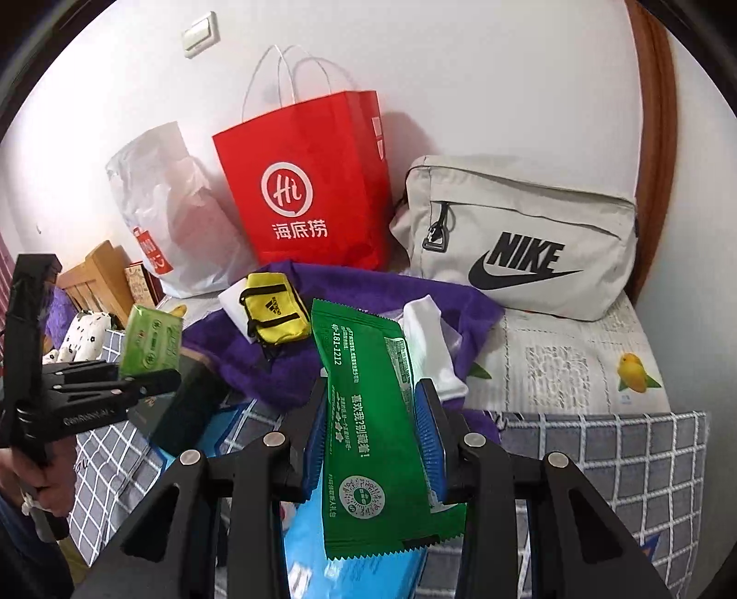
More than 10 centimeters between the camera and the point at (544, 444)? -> Yes
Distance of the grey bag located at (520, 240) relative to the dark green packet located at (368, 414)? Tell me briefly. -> Best guess: 28.2 centimeters.
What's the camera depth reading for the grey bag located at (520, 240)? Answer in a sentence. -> It's roughly 29.3 centimeters from the lens.
